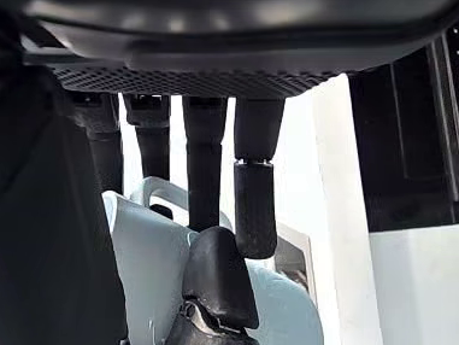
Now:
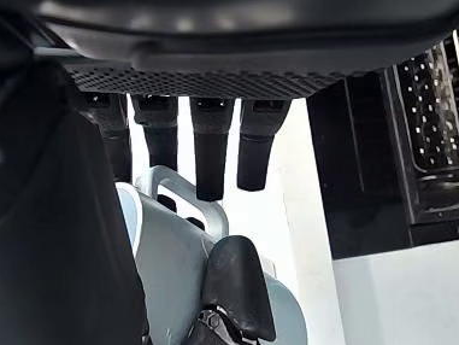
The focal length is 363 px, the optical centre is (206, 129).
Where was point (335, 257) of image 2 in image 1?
[373, 236]
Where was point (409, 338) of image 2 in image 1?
[448, 317]
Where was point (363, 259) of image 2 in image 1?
[402, 237]
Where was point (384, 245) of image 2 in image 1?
[425, 223]
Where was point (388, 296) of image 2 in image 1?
[428, 274]
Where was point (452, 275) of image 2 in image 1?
out of view
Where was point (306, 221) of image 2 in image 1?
[343, 195]
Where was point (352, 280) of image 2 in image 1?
[390, 257]
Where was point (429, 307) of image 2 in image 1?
out of view
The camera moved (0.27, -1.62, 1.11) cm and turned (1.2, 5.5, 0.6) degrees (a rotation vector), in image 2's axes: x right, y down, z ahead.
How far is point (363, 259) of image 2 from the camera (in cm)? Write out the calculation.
In image 1: (402, 237)
Lens distortion: small
Without the rotation = (402, 237) rotated by (-1.2, -5.5, -0.6) degrees = (361, 238)
Disparity in y = 238 - 259 = -21 px
Pixels from centre = 238 - 129 = 109 px
Depth = (focal length * move down - pixels from centre * move ahead) / disparity = (363 * (-1.62) - 109 * 1.11) / (-21) = (-588.06 - 120.99) / (-21) = -709.05 / (-21) = 33.8 cm
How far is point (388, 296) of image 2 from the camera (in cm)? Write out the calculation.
In image 1: (428, 274)
Lens distortion: small
Without the rotation = (428, 274) rotated by (-1.2, -5.5, -0.6) degrees = (386, 273)
Disparity in y = 273 - 296 = -23 px
Pixels from centre = 273 - 129 = 144 px
Depth = (focal length * move down - pixels from centre * move ahead) / disparity = (363 * (-1.62) - 144 * 1.11) / (-23) = (-588.06 - 159.84) / (-23) = -747.9 / (-23) = 32.5 cm
